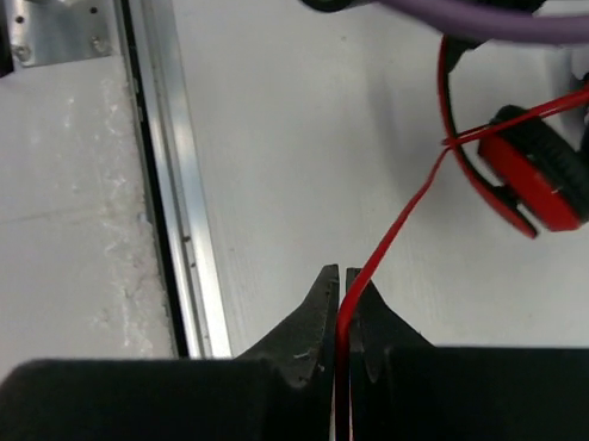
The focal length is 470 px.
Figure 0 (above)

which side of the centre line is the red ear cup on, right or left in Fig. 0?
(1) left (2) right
2
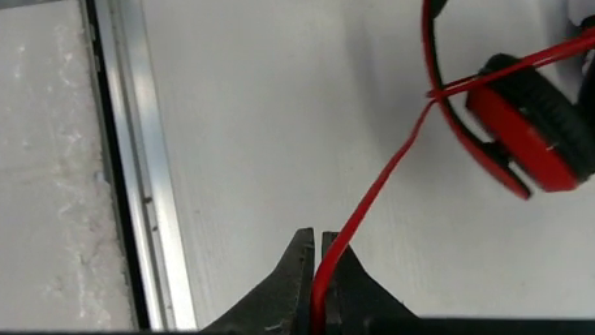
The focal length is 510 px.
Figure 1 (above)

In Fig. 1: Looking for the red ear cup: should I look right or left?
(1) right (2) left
1
